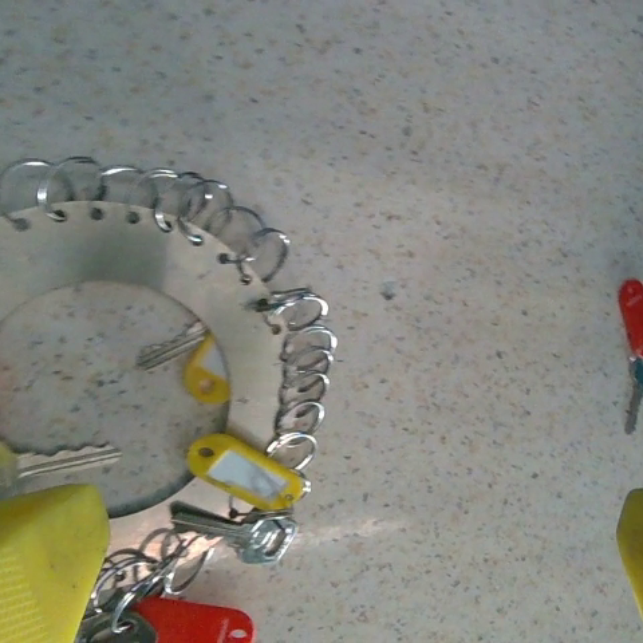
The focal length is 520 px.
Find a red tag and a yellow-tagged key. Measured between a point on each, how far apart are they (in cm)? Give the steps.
Red tag: pixel (182, 622), depth: about 19.5 cm
Yellow-tagged key: pixel (221, 458), depth: about 19.5 cm
Offset in the image plane: about 6.4 cm
Depth offset = 19.5 - 19.5 = 0.0 cm
Distance = sqrt(offset in the image plane^2 + depth offset^2) = sqrt(6.4^2 + 0.0^2) = 6.4 cm
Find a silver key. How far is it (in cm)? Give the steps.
Pixel: (260, 539)
Edges: (175, 528), (290, 541)
Span in pixels = sqrt((290 - 175)^2 + (541 - 528)^2) = 116 px
True span: about 4.9 cm
Distance = focal length * true span / span in pixels = 520 * 4.9 / 116 = 22.0 cm
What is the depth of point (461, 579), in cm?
26.8
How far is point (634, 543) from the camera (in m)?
0.09
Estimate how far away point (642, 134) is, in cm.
29.8
